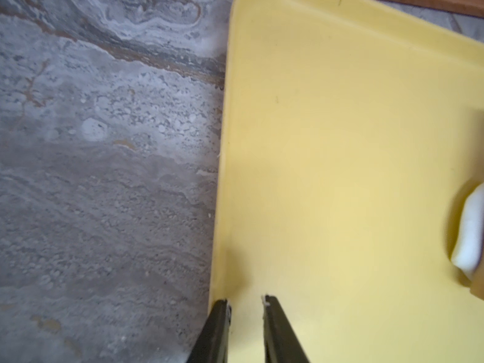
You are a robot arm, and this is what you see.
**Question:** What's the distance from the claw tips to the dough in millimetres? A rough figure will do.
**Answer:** 162 mm

